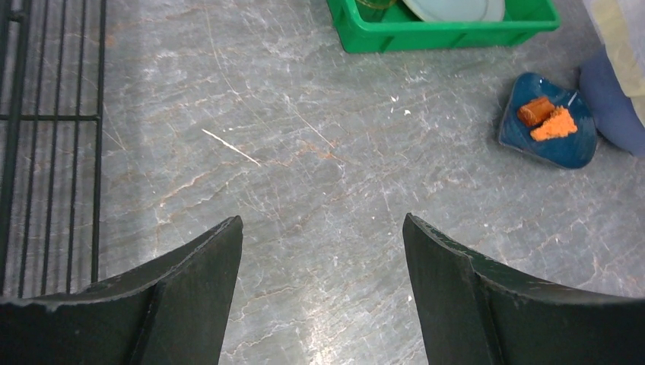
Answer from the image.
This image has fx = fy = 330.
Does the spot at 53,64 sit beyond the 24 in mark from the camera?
nope

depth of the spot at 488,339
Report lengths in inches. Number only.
2.9

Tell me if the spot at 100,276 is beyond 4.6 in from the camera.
yep

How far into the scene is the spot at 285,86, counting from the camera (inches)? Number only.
15.2

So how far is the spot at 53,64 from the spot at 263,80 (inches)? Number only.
7.9

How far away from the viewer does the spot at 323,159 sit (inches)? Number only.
14.7

